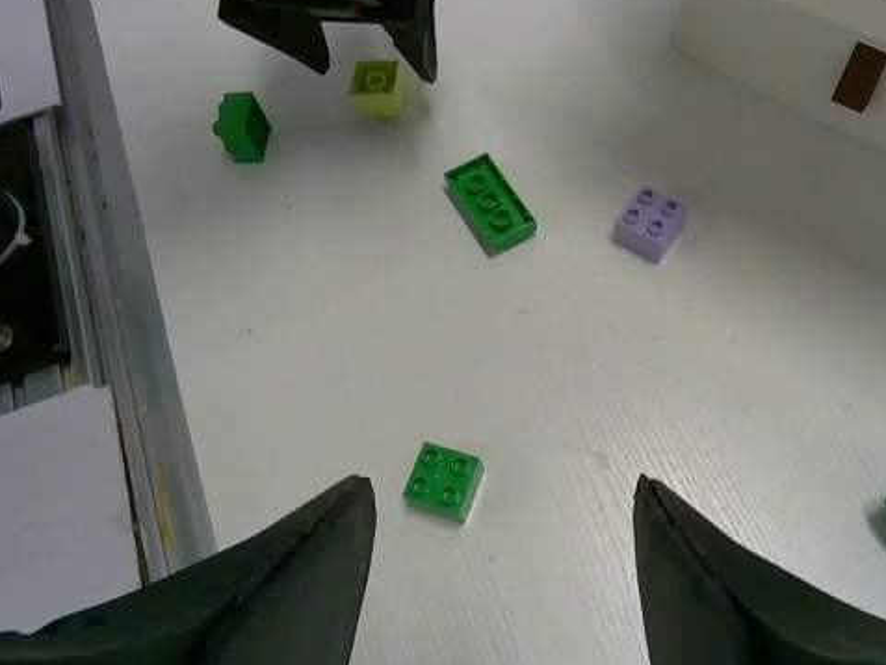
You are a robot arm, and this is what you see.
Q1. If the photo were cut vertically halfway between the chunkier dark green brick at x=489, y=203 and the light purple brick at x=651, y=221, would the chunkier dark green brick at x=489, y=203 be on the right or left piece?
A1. left

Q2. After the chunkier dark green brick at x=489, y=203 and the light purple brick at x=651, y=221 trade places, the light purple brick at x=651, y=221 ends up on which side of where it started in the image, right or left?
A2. left

